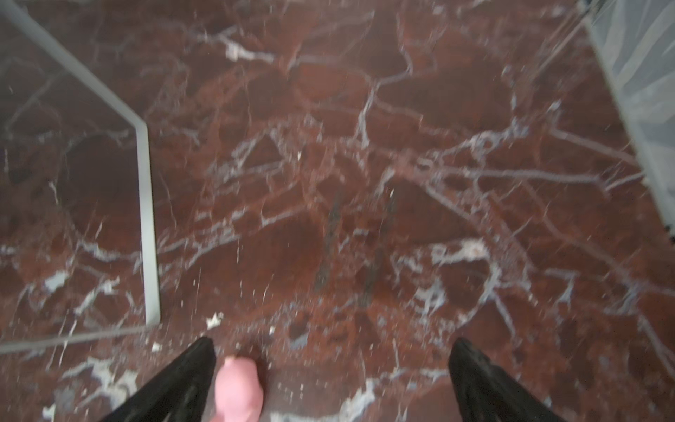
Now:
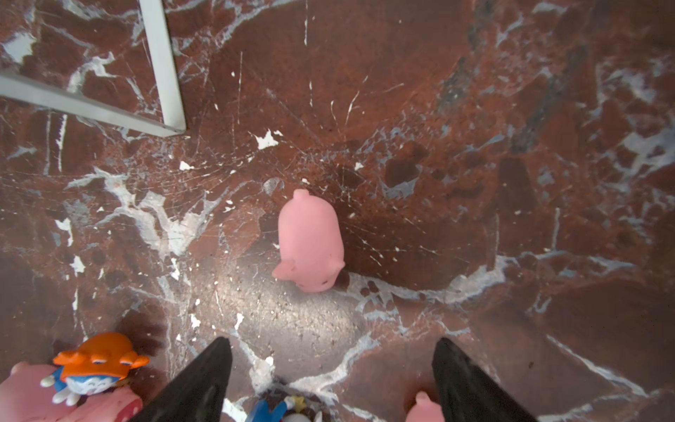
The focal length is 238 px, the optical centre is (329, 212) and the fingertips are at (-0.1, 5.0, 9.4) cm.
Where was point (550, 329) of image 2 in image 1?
out of view
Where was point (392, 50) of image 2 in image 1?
[285, 259]
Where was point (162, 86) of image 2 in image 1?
[148, 295]
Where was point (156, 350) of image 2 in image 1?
out of view
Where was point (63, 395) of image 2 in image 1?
out of view
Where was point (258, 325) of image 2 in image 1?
out of view
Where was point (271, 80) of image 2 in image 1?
[217, 283]
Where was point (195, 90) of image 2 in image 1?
[169, 295]
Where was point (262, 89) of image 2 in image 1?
[211, 289]
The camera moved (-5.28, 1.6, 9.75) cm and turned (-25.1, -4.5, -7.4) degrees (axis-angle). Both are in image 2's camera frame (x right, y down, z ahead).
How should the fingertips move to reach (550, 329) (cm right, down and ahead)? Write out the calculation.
Same point in image 1: out of view, so can't triangulate
Estimated depth ≈ 12.6 cm
Right of the camera ≈ 11.8 cm
Down from the camera ≈ 5.8 cm
Offset = (right, down, depth) - fingertips = (11.8, 5.8, 12.6) - (-0.1, 5.0, 9.4) = (11.9, 0.8, 3.2) cm
Would closing now pinch that exact spot? no
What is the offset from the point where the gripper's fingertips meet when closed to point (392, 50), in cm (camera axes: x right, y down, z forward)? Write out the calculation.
Same point in image 1: (285, 259)
Lens distortion: small, but non-square pixels can throw off triangulation
Estimated depth ≈ 12.0 cm
Right of the camera ≈ 3.2 cm
Down from the camera ≈ -7.6 cm
Offset = (right, down, depth) - fingertips = (3.2, -7.6, 12.0) - (-0.1, 5.0, 9.4) = (3.3, -12.6, 2.6) cm
Would closing now pinch that exact spot? no
